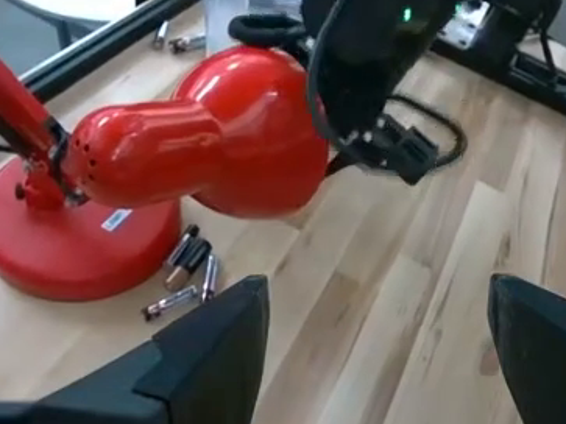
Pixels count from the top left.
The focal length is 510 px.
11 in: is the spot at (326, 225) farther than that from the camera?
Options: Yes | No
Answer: Yes
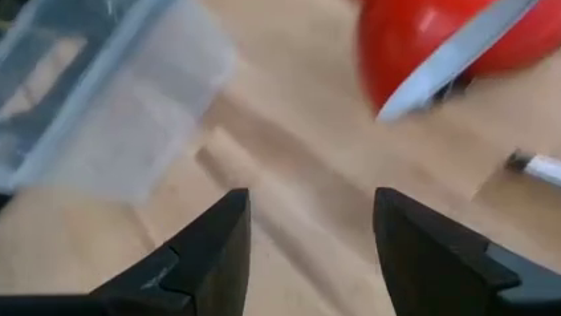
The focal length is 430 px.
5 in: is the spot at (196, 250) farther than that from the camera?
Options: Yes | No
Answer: No
